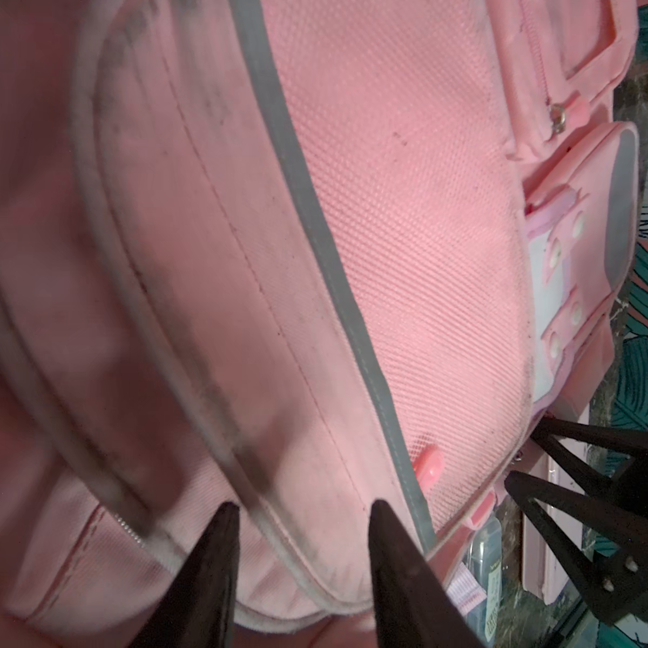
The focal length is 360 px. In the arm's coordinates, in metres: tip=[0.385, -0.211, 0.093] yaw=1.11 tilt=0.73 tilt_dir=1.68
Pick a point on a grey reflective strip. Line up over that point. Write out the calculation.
Grey reflective strip: at (248, 30)
Where the gripper would land: (273, 501)
Offset right in the picture ≈ -0.014 m
Offset up in the picture ≈ 0.106 m
Picture right, in the arm's axes = (cos(yaw), sin(yaw)) = (cos(1.11), sin(1.11)) = (0.445, 0.896)
Picture up, in the arm's axes = (-sin(yaw), cos(yaw)) = (-0.896, 0.445)
Move = offset right × picture right + offset up × picture up = -0.014 × (0.445, 0.896) + 0.106 × (-0.896, 0.445) = (-0.101, 0.035) m
New position = tip + move = (0.385, -0.211) + (-0.101, 0.035) = (0.284, -0.176) m
Length of the move = √((-0.101)² + 0.035²) = 0.107 m
Lined up before the move (within 0.02 m)? 0.107 ≥ 0.02, so no
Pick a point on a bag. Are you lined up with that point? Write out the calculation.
Bag: at (201, 260)
Where the gripper would land: (273, 501)
Offset right in the picture ≈ -0.021 m
Offset up in the picture ≈ 0.063 m
Picture right, in the arm's axes = (cos(yaw), sin(yaw)) = (cos(1.11), sin(1.11)) = (0.445, 0.896)
Picture up, in the arm's axes = (-sin(yaw), cos(yaw)) = (-0.896, 0.445)
Move = offset right × picture right + offset up × picture up = -0.021 × (0.445, 0.896) + 0.063 × (-0.896, 0.445) = (-0.066, 0.009) m
New position = tip + move = (0.385, -0.211) + (-0.066, 0.009) = (0.319, -0.202) m
Length of the move = √((-0.066)² + 0.009²) = 0.067 m
Lined up (within 0.02 m)? 0.067 ≥ 0.02, so no
